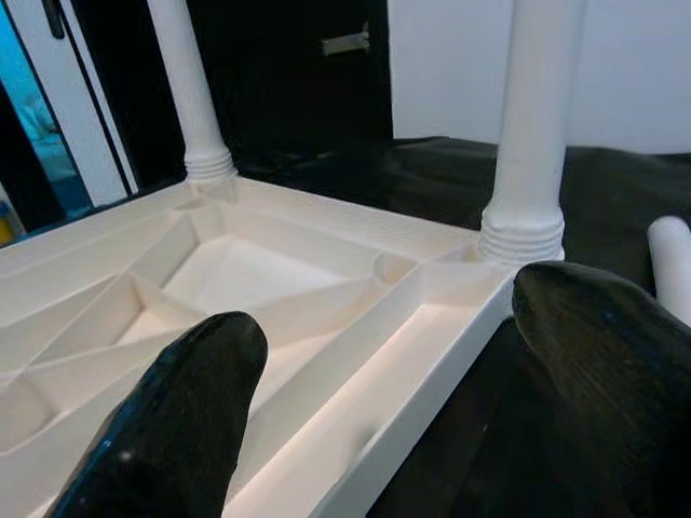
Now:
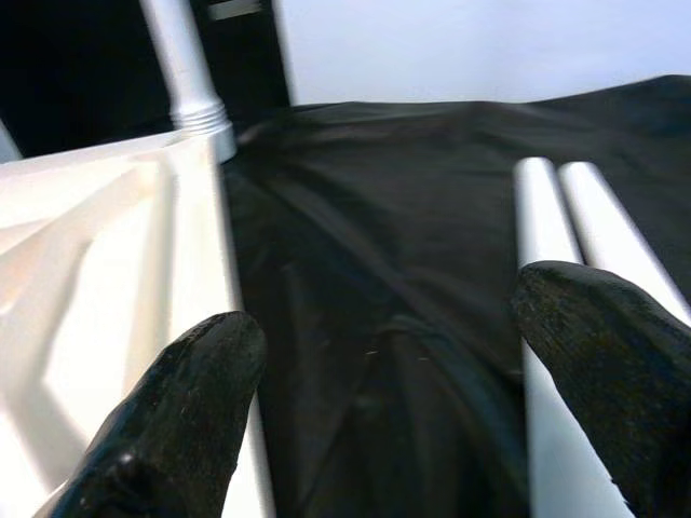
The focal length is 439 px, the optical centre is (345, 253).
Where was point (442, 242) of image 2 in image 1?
hidden
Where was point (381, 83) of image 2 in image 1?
[490, 123]
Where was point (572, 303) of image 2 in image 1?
on the gripper
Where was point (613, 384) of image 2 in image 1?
on the gripper
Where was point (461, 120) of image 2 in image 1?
[578, 166]
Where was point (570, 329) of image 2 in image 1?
on the gripper
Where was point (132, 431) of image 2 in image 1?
on the gripper
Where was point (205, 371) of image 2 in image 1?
on the gripper
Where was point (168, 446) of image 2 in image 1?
on the gripper
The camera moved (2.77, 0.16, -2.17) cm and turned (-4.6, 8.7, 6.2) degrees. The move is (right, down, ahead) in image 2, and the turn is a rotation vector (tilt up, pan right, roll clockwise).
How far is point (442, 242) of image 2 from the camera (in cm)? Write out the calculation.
In image 1: hidden, so can't triangulate
Estimated depth ≈ 35.8 cm
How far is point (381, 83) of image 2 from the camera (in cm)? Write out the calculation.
In image 1: (490, 123)
Lens distortion: small
Without the rotation = (490, 123) rotated by (4.6, -8.7, -6.2) degrees = (406, 78)
Disparity in x = 406 - 381 = 25 px
Pixels from centre = 406 - 345 = 61 px
Depth = (focal length · move right - pixels from centre · move ahead) / disparity = (439 · 2.77 - 61 · (-2.17)) / 25 = (1216.03 - (-132.37)) / 25 = 1348.4 / 25 = 53.9 cm
